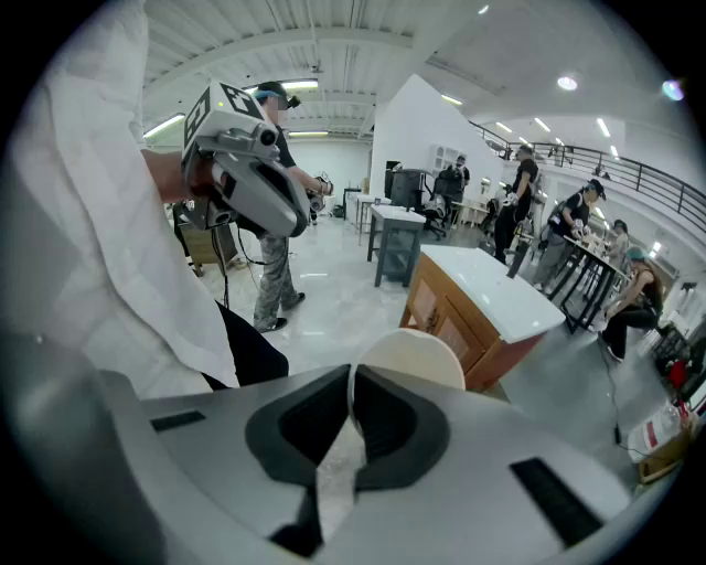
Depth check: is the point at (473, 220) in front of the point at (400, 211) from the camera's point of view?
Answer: nope
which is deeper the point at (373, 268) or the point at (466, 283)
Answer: point at (373, 268)
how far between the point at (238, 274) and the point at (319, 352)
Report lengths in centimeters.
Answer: 147
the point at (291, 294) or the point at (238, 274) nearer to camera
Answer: point at (291, 294)
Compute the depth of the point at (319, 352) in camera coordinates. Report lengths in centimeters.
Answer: 110
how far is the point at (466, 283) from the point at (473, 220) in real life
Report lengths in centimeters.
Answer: 483
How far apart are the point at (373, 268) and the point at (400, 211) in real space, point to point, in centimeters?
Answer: 77
